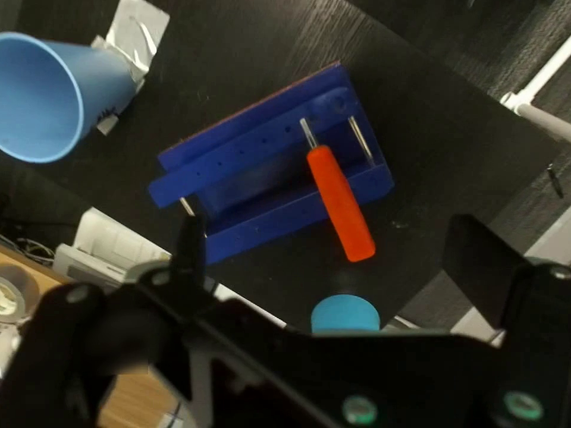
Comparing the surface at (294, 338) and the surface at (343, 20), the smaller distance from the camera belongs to the surface at (294, 338).
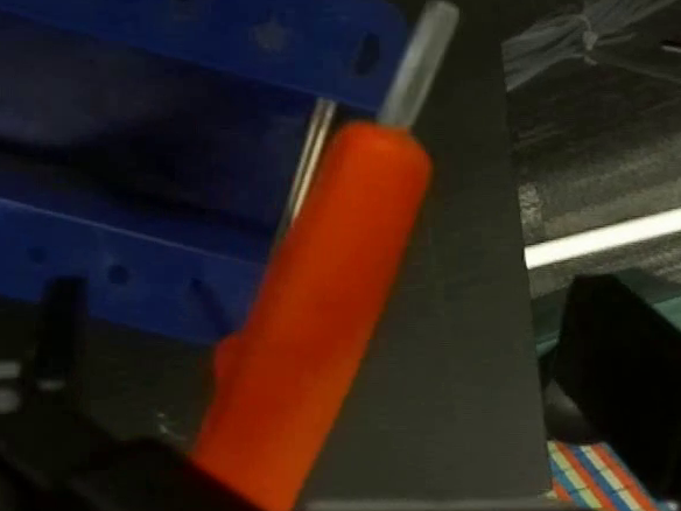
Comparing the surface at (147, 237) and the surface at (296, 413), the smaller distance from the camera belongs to the surface at (296, 413).
